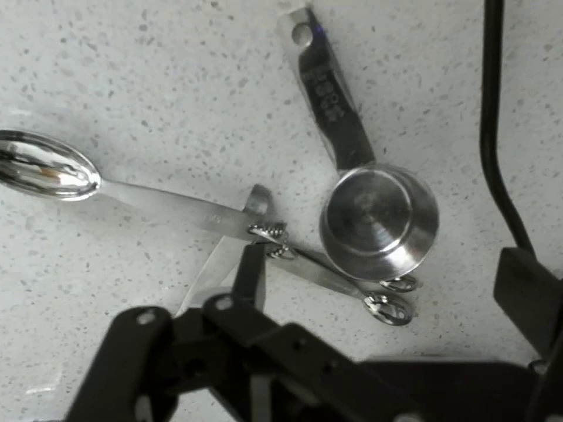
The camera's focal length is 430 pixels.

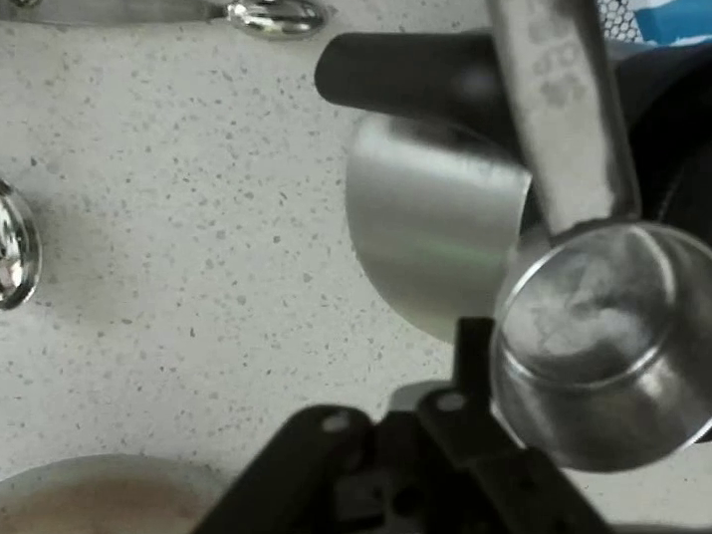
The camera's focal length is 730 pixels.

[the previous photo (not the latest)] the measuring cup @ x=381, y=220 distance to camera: 22.3cm
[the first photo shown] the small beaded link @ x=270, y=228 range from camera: 21.7cm
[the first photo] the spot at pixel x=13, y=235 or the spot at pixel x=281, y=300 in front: the spot at pixel x=13, y=235
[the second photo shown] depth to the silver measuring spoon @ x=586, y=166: 13.8cm
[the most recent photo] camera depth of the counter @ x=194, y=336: 34.2cm
